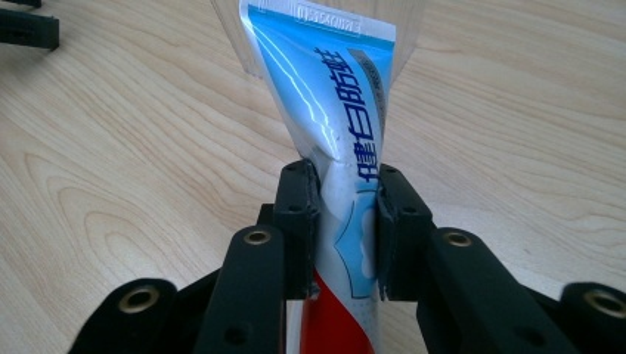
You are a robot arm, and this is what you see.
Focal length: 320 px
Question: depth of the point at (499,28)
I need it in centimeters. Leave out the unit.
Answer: 21.7

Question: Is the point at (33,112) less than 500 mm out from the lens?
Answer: yes

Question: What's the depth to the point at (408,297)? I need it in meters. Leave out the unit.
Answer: 0.080

